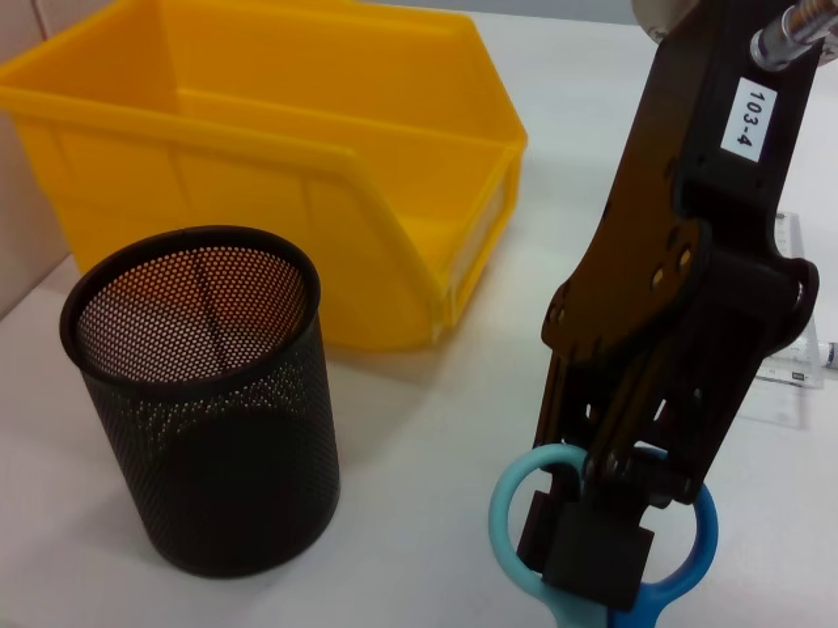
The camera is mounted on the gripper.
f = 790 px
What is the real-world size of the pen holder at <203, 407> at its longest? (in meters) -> 0.130
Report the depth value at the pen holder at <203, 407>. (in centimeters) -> 24.2
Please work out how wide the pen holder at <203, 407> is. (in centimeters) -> 7.6
